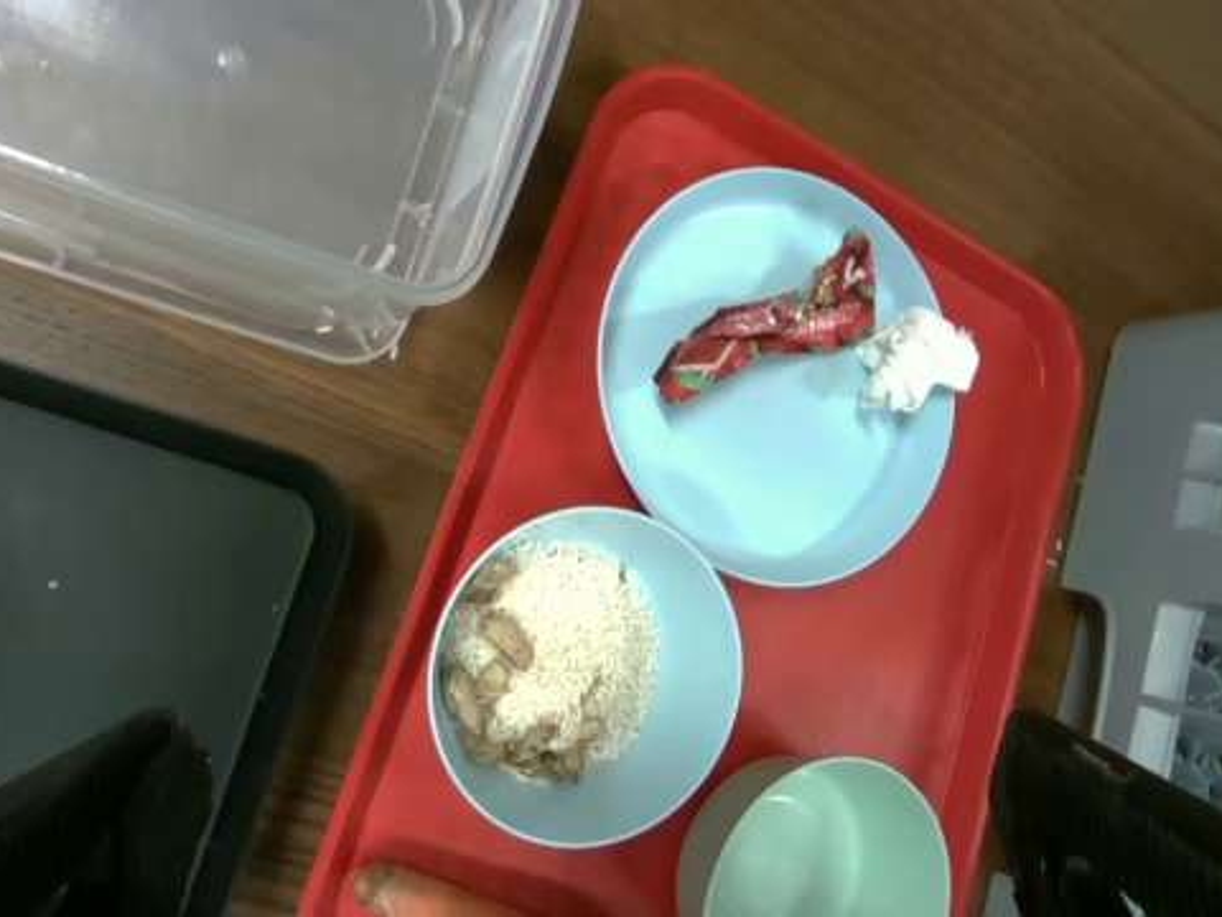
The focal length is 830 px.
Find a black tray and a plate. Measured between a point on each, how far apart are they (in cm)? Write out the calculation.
Black tray: at (64, 556), depth ~ 27.2 cm
Plate: at (787, 475), depth ~ 37.9 cm
Gap in the image plane ~ 26.5 cm
Depth gap = 37.9 - 27.2 = 10.7 cm
Total distance = sqrt(gap in the image plane**2 + depth gap**2) = sqrt(26.5**2 + 10.7**2) = 28.6 cm
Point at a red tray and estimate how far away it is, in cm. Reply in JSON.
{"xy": [884, 650], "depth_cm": 39.8}
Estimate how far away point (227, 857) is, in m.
0.280
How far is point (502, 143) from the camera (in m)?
0.238
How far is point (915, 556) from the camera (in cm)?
40.9
